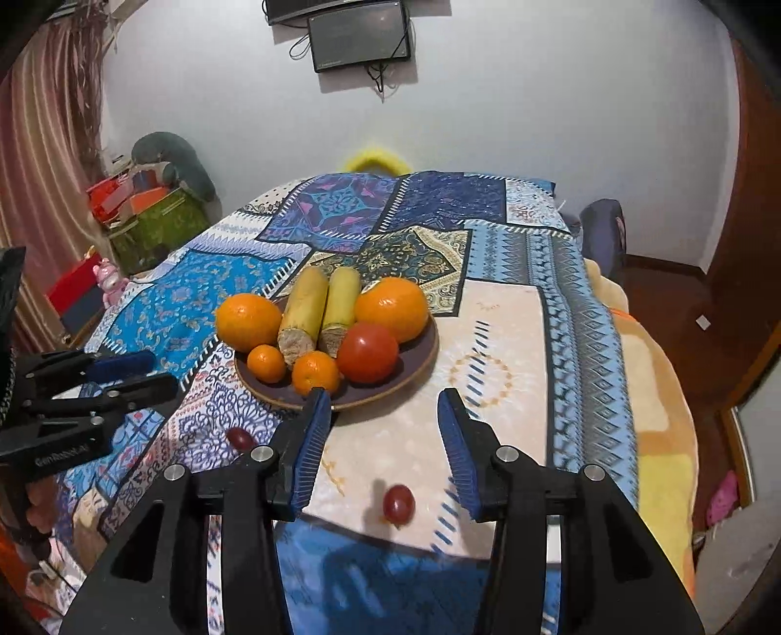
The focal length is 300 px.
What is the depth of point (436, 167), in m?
1.17
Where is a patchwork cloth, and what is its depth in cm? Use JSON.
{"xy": [530, 349], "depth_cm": 25.1}
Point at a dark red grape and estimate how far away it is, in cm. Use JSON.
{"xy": [397, 501], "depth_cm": 16.7}
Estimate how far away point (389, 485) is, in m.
0.19
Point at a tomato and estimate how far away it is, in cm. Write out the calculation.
Pixel: (367, 355)
Endpoints: (363, 383), (372, 323)
Apparent size = sqrt((372 - 363)^2 + (383 - 323)^2) = 61 px
Actual size ≈ 4.6 cm
Depth = focal length * actual size / apparent size = 300 * 4.6 / 61 = 22.6 cm
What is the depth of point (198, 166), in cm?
118.5
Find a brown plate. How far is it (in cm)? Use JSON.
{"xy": [419, 353], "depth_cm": 25.7}
